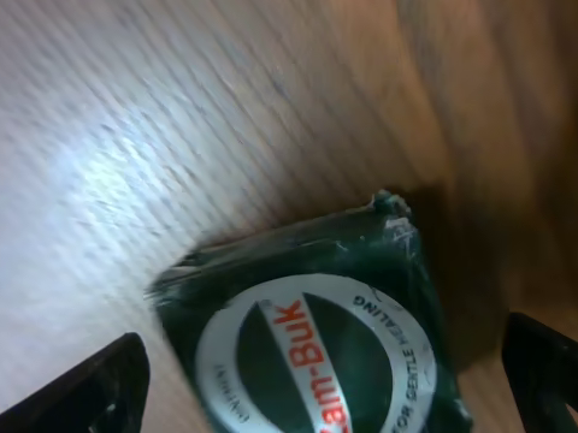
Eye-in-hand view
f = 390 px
the spot at pixel (66,71) distance to camera: 3.9 in.
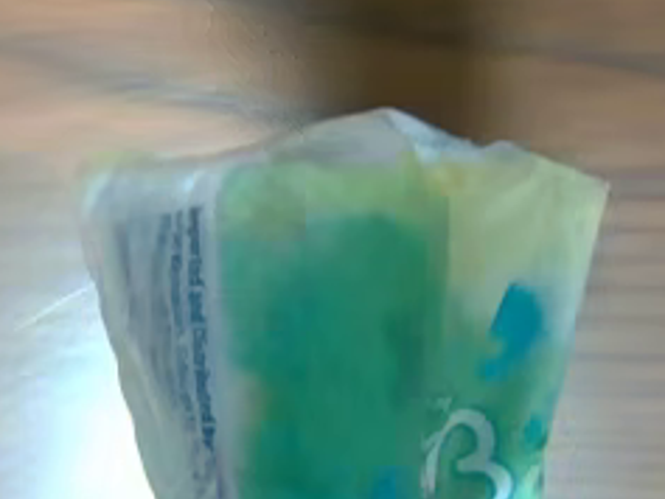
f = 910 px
the spot at pixel (469,85) distance to camera: 5.9 in.
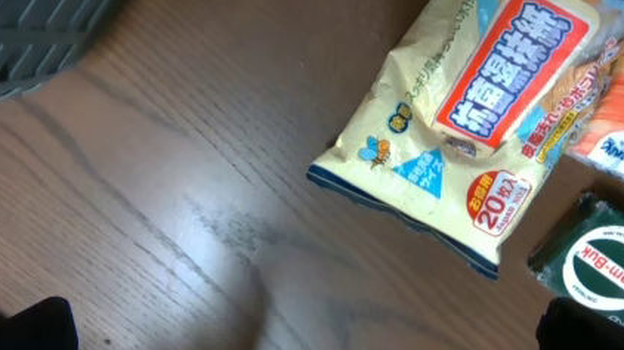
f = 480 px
the spot at pixel (454,67) distance to camera: 10.5 in.
